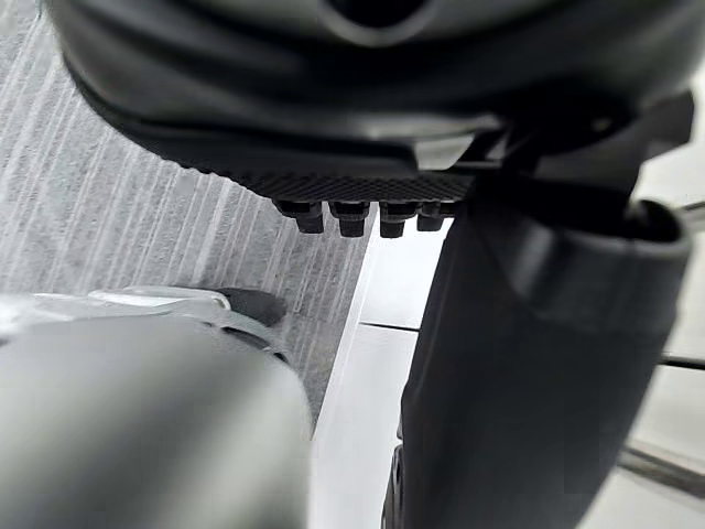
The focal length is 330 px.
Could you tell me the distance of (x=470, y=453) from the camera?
0.058 meters

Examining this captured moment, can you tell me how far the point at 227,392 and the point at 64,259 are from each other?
0.572 metres

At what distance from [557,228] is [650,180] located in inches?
4.89

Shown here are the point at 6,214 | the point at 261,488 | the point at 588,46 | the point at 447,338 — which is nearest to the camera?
the point at 588,46

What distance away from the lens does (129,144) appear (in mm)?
567

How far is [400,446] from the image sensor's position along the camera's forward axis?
0.253ft

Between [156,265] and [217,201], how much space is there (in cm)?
15.1

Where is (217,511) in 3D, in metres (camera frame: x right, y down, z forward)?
(-0.048, 0.074, 0.106)

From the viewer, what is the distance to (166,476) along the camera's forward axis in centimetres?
9.7

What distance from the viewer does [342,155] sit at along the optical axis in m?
0.054

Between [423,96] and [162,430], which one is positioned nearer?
[423,96]

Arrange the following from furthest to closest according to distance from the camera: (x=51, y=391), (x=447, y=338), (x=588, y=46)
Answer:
(x=51, y=391)
(x=447, y=338)
(x=588, y=46)

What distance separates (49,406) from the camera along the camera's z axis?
0.318ft

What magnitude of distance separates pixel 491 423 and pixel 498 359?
1.1 centimetres

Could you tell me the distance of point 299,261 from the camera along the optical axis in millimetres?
628

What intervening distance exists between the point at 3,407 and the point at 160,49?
121 mm

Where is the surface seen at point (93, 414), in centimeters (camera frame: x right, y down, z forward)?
(-8.4, 4.1, 10.0)

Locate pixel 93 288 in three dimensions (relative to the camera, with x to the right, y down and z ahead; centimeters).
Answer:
(-45.5, 1.1, 54.5)

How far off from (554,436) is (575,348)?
0.015 metres

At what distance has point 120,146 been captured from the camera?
56.3 centimetres

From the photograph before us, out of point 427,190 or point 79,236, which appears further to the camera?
point 79,236

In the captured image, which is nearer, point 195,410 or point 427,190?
point 427,190

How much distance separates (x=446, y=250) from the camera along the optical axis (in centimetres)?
6.4
